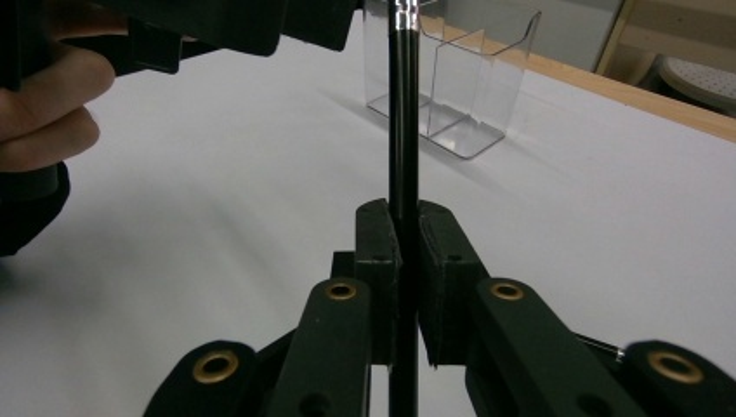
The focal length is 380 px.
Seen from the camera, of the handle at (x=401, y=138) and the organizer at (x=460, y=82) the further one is the organizer.
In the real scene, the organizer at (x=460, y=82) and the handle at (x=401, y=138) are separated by 212 millimeters, point to point.
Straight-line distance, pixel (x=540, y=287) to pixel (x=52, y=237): 314 millimeters.
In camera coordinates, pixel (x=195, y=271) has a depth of 230 millimeters.
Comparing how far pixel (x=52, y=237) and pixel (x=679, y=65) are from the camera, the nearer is pixel (x=52, y=237).
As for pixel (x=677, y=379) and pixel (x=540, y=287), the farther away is pixel (x=540, y=287).
